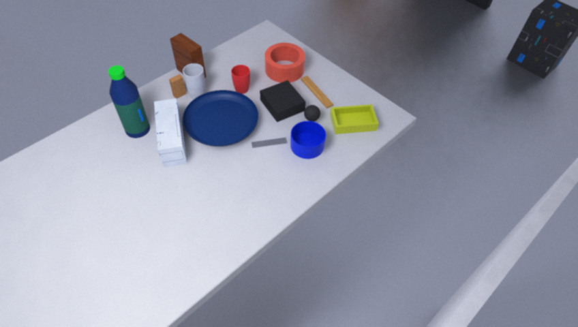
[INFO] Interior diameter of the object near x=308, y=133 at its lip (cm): 7.6 cm
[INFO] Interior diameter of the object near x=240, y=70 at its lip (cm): 4.3 cm
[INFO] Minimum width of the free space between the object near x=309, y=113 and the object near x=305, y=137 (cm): 2.6 cm
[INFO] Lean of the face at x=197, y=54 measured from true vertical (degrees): 0°
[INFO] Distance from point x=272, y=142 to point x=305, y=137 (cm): 8.0 cm
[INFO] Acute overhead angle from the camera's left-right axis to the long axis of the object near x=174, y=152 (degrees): 76°
